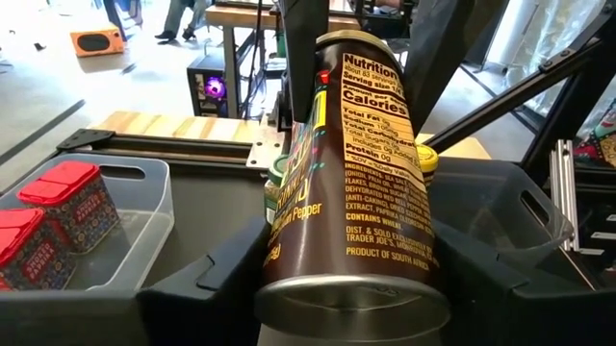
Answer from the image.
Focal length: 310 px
Which way, left or right in the camera's view, would the red lid at (x=50, y=190) move if kicked on the side turned away from the yellow lid at (x=428, y=157)?
=> right
In a horizontally flipped copy of this image, which side of the yellow lid at (x=428, y=157) would the red lid at (x=50, y=190) be on, left or right?
=> right
